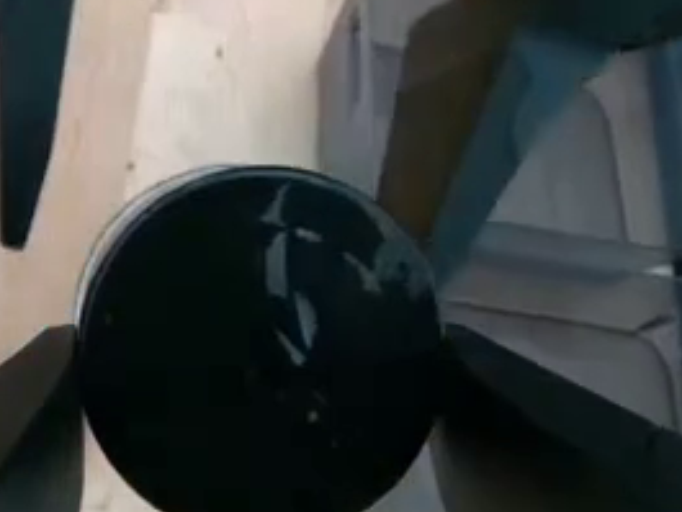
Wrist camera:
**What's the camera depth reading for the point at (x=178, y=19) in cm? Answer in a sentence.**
The depth is 42.6 centimetres.

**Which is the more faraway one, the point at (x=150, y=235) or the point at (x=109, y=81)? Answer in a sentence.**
The point at (x=109, y=81) lies farther out.

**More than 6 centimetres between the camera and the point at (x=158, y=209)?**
Yep

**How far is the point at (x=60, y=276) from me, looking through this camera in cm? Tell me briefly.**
Roughly 35.5 centimetres.

